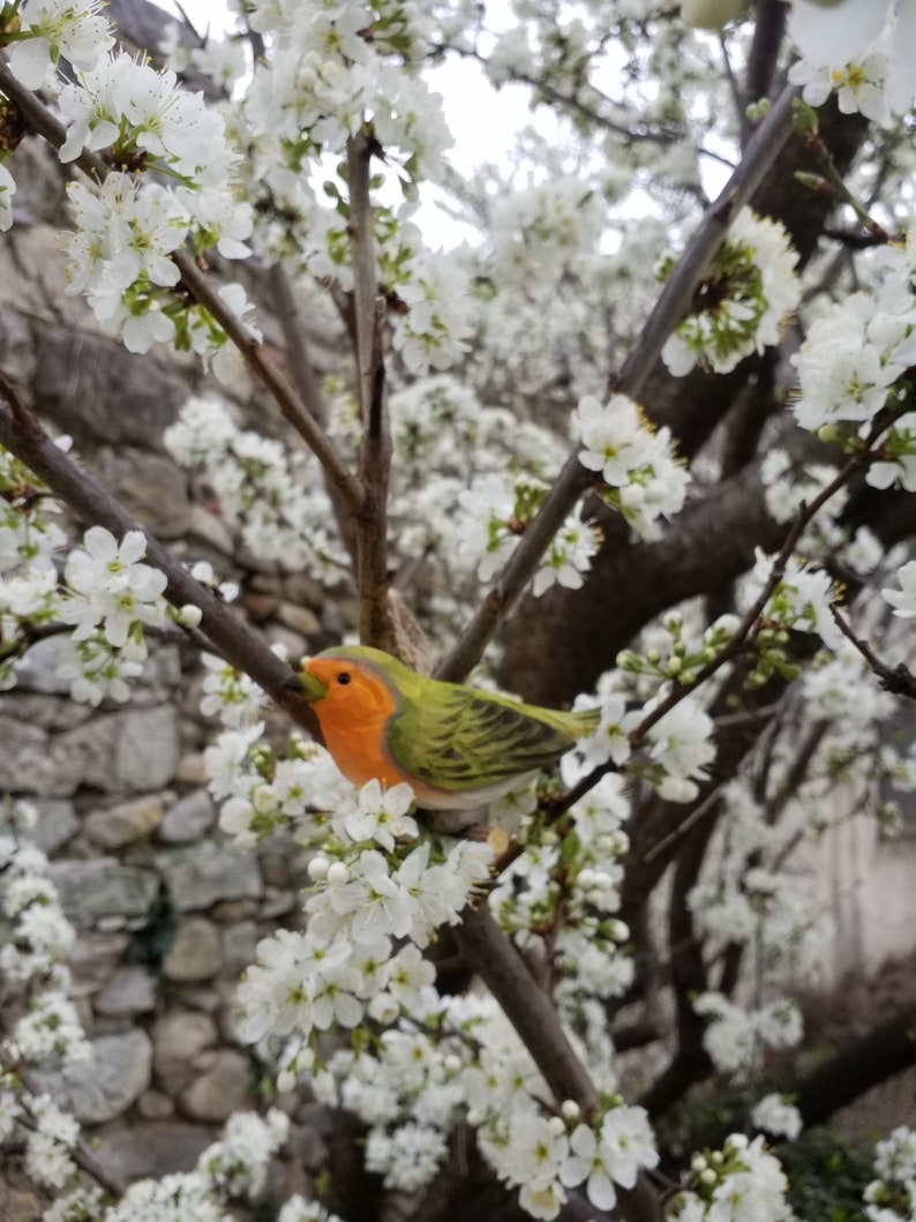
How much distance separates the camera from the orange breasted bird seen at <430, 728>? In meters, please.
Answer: Roughly 0.387 m from the viewpoint.
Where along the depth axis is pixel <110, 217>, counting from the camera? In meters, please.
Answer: Close to 0.344 m.
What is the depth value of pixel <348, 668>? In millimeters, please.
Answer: Somewhere near 384 mm.
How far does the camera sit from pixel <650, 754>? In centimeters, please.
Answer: Approximately 45.0 cm.
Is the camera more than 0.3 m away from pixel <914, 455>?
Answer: yes
